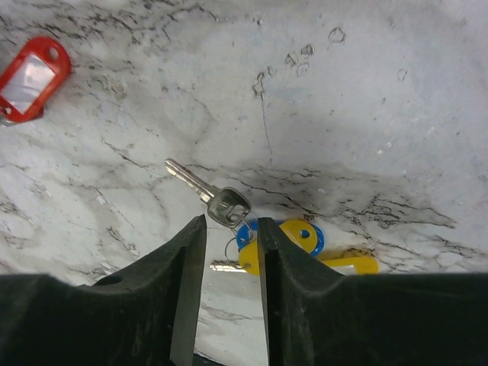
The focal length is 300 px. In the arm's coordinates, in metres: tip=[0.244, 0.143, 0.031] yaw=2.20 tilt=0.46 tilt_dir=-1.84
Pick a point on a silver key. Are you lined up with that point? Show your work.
Silver key: at (227, 206)
Where the gripper would land: (240, 204)
Error right in the picture ≈ -0.006 m
Error up in the picture ≈ 0.000 m
Picture right, in the arm's axes = (cos(yaw), sin(yaw)) = (cos(2.20), sin(2.20)) = (-0.589, 0.808)
Picture up, in the arm's axes = (-sin(yaw), cos(yaw)) = (-0.808, -0.589)
Move = error right × picture right + error up × picture up = -0.006 × (-0.589, 0.808) + 0.000 × (-0.808, -0.589) = (0.004, -0.005) m
Goal = tip + move = (0.244, 0.143) + (0.004, -0.005) = (0.248, 0.138) m
Distance to move = √(0.004² + (-0.005)²) = 0.006 m
Lined up (within 0.02 m)? 0.006 < 0.02, so yes
